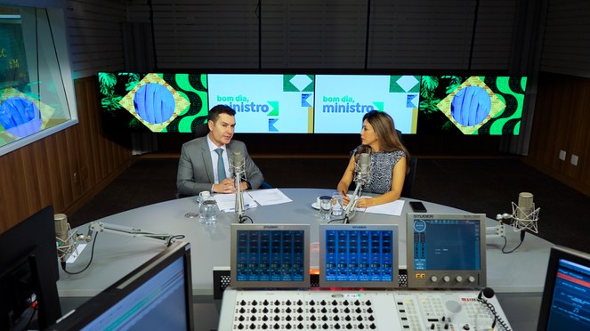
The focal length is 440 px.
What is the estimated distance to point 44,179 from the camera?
4.20m

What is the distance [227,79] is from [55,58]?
204cm

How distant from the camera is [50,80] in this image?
14.7ft

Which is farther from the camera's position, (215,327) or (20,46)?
(20,46)

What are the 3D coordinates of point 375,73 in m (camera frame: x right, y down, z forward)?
(1.07, -1.24, 5.88)

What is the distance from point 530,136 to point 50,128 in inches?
255

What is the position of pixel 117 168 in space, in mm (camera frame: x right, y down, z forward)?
(-2455, 43, 6074)

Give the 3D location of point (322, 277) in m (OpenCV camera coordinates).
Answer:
(0.10, 0.41, 1.63)

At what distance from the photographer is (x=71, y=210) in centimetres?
467

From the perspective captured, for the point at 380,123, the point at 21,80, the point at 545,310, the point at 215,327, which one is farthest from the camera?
the point at 21,80

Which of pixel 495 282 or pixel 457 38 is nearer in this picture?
pixel 495 282

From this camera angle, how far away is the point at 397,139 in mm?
3240

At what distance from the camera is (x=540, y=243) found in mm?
2277

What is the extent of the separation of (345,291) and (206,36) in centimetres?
569

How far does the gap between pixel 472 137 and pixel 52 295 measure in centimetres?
665

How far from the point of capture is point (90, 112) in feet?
17.4

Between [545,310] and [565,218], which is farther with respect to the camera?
[565,218]

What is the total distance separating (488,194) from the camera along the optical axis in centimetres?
535

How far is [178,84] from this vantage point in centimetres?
571

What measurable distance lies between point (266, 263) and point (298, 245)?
14 cm

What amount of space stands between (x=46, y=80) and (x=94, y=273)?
3.22m

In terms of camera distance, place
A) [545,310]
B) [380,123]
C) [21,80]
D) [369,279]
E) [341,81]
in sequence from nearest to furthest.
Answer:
[545,310], [369,279], [380,123], [21,80], [341,81]

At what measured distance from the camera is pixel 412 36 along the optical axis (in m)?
6.64
